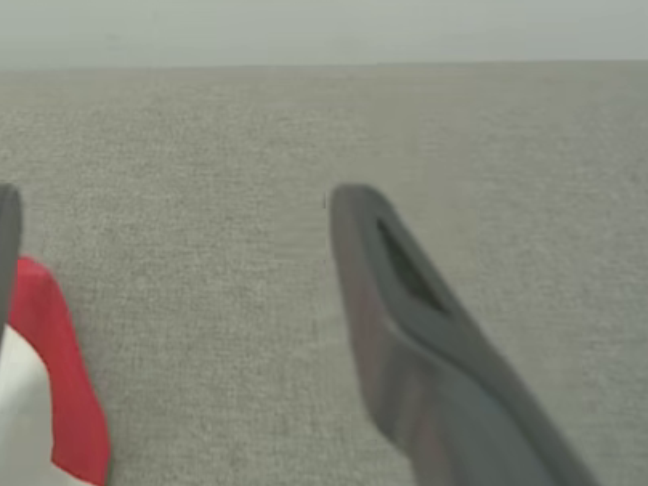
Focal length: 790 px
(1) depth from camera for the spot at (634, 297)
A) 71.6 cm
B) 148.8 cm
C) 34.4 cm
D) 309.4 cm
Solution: C
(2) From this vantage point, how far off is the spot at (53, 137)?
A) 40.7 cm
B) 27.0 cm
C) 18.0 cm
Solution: A
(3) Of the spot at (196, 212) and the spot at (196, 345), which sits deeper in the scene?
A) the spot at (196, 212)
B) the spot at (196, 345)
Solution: A
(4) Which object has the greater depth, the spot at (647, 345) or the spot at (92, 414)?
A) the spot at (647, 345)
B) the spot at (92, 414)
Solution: A
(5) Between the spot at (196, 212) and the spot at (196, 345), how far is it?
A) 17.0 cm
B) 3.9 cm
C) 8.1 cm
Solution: C
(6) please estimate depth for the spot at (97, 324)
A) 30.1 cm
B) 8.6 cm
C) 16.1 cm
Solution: A
